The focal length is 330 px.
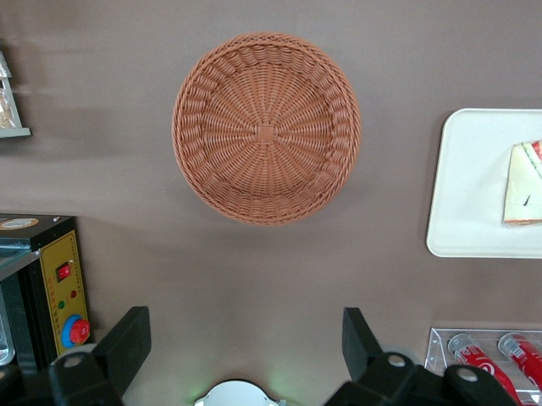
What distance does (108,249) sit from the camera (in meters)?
0.630

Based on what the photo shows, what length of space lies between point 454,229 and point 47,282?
0.712 metres

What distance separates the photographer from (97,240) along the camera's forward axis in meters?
0.625

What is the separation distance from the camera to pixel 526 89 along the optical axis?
0.535 meters

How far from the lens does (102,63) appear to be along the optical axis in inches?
21.18

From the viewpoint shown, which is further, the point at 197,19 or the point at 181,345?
the point at 181,345

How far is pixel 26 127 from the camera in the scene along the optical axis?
0.568m

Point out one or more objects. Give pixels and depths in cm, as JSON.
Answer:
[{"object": "yellow panel", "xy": [61, 291], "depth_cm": 57.0}, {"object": "sandwich", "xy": [523, 184], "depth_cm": 57.4}]

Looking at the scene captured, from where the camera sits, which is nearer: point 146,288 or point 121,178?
point 121,178

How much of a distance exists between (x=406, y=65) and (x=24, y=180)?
2.291 ft

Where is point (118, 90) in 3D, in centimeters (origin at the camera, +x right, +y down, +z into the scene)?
(-26.0, -19.8, 54.9)

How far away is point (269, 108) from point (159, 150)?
0.207m

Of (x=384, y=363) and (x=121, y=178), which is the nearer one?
(x=384, y=363)

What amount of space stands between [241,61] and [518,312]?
70.6 centimetres

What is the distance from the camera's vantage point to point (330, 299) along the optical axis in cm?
65.0

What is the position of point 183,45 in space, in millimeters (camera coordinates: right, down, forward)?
(-145, -263, 528)

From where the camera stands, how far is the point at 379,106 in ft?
1.797

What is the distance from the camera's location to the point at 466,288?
0.636 m
